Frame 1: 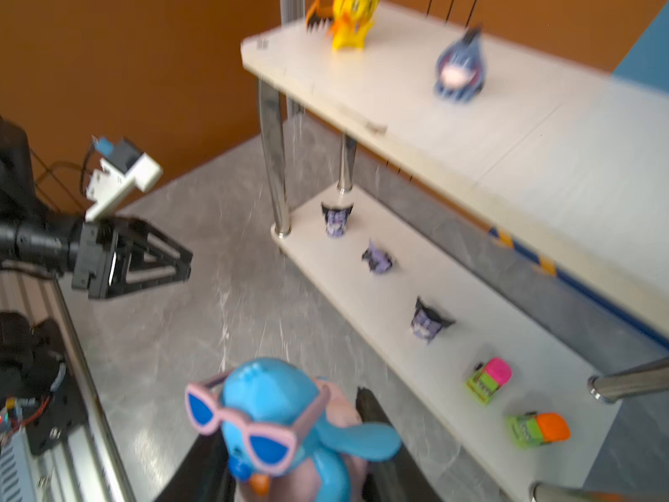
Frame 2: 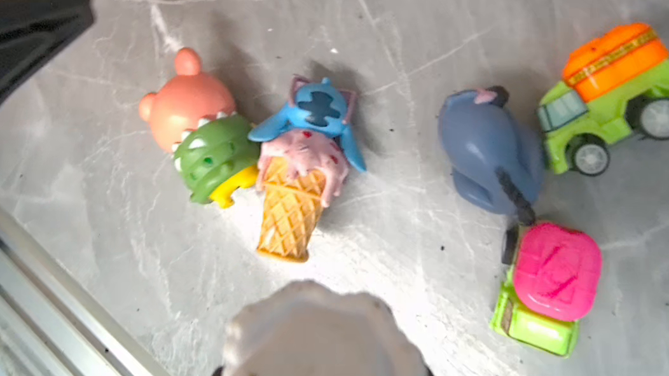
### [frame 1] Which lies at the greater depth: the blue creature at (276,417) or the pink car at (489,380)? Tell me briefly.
The pink car is more distant.

